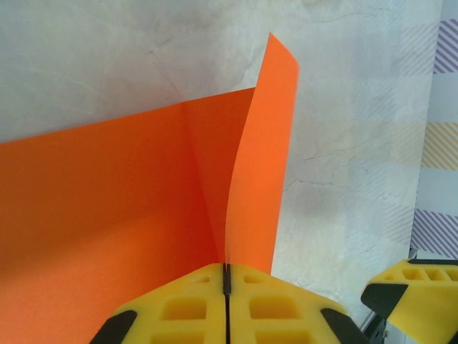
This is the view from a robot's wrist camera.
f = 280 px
Along the approach vector, what's the offset from the TCP to the orange paper @ (117, 207) (centimetres)?
=> About 2.7 centimeters, forward only.
how much do we shift the wrist sideways to center the fingers on the orange paper @ (117, 207)
[centimetres]
=> Around 4.4 centimeters to the left.
In the wrist-mounted camera's picture, how far above or below the tool's aim does the orange paper @ (117, 207) appear (centimetres)?
=> It's 1.0 centimeters up.
